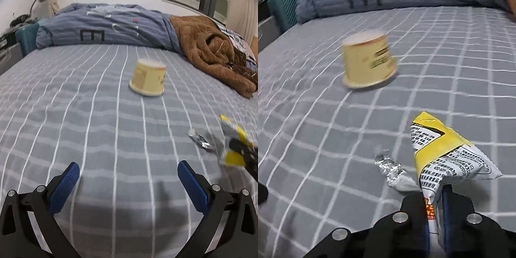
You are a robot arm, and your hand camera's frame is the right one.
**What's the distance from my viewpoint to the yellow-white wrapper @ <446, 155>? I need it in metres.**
0.097 metres from the camera.

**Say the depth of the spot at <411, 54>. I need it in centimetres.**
I'd say 33.5 centimetres.

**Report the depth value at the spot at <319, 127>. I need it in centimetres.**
Somewhere near 24.8 centimetres.

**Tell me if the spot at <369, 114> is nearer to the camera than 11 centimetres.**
Nope.

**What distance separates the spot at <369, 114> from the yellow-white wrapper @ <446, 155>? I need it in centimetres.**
roughly 15.7 centimetres

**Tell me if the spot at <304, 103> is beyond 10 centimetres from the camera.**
Yep.

